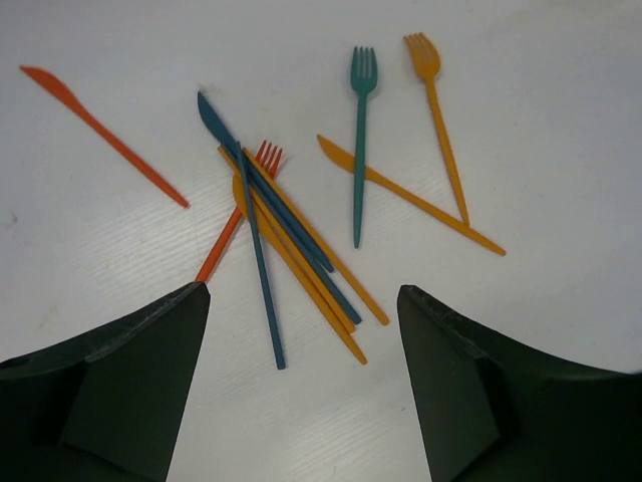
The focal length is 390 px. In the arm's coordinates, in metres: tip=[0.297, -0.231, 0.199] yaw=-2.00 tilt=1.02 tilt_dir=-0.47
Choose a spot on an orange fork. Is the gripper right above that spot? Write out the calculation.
Orange fork: pixel (268, 155)
Going straight down, the gripper lands at: (297, 295)
Error right in the image: about -0.027 m
Error up in the image: about 0.119 m
Image right, in the arm's axes = (cos(yaw), sin(yaw)) = (cos(-2.00), sin(-2.00)) = (-0.416, -0.909)
Image up, in the arm's axes = (-sin(yaw), cos(yaw)) = (0.909, -0.416)
Move = error right * image right + error up * image up = -0.027 * (-0.416, -0.909) + 0.119 * (0.909, -0.416) = (0.119, -0.025) m
New position = tip + move = (0.297, -0.231) + (0.119, -0.025) = (0.416, -0.256) m
Distance to move = sqrt(0.119^2 + (-0.025)^2) = 0.122 m
Lined up (within 0.02 m)? 0.122 >= 0.02, so no
